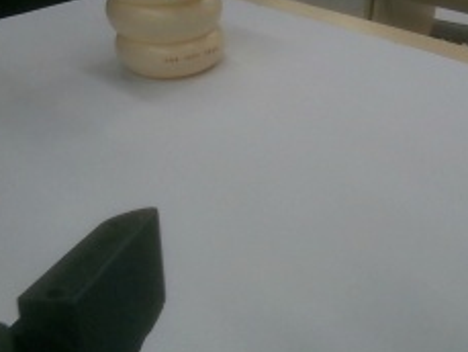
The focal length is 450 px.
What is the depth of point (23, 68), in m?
0.42
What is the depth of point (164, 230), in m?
0.26
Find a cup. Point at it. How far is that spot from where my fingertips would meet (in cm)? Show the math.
Where the fingertips would meet: at (322, 226), depth ≈ 11.2 cm
Cup: at (162, 17), depth ≈ 36.8 cm
Forward = object depth − fingertip depth = 36.8 − 11.2 = 25.6 cm
Right of the fingertips ≈ -11.3 cm
Down from the fingertips ≈ -15.8 cm
Distance = √(forward² + right² + down²) = √(25.6² + (-11.3)² + (-15.8)²) = 32.1 cm
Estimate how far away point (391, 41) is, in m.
0.48
